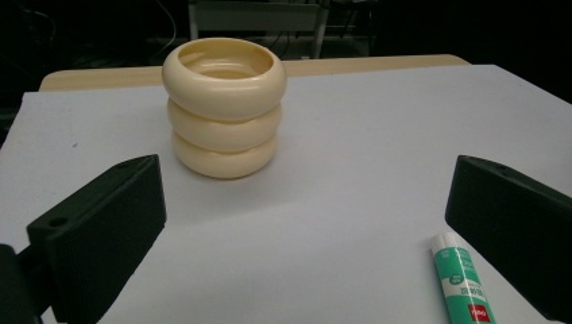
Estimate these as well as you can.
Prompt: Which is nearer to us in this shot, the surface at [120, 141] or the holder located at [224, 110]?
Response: The holder located at [224, 110]

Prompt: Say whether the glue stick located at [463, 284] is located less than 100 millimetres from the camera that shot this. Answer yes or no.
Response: No

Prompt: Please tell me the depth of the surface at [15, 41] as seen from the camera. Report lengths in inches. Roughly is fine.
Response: 43 inches

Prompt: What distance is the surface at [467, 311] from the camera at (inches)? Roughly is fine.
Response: 7 inches

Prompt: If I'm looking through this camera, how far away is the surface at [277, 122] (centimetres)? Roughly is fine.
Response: 26 centimetres

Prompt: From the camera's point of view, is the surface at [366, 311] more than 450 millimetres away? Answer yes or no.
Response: No

